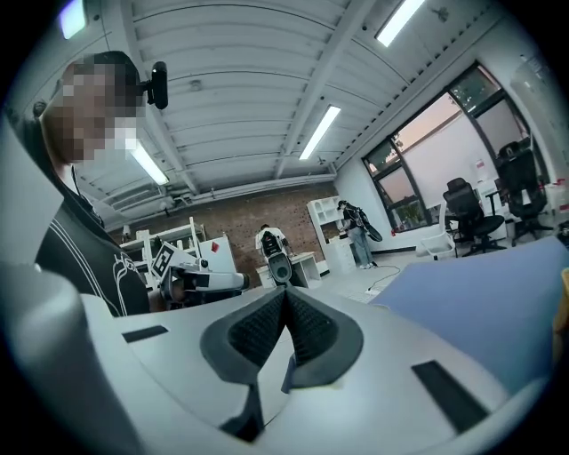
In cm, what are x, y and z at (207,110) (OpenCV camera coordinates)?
(-99.1, -137.3, 124.4)

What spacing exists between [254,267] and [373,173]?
366.5 cm

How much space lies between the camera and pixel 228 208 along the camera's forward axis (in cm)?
291.0

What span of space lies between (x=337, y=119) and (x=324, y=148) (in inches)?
34.29

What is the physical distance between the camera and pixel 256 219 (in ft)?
9.980

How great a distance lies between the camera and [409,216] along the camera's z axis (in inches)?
95.18

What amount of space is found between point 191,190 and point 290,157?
6.990ft

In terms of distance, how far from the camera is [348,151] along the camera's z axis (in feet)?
10.161

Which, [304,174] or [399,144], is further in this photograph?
[304,174]

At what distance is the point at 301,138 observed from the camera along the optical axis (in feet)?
7.729

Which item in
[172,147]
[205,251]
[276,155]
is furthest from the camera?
[276,155]

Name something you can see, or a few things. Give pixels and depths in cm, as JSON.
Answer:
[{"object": "brick wall", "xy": [239, 219], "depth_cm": 292.7}]

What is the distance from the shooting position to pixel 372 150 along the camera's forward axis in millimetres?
2812

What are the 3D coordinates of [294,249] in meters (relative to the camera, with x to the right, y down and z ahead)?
(0.180, 0.676, 3.119)

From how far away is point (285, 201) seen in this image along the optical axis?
337.3cm

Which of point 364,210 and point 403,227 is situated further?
point 364,210

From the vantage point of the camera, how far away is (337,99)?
1.606 metres

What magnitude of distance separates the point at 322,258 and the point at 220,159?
10.320ft
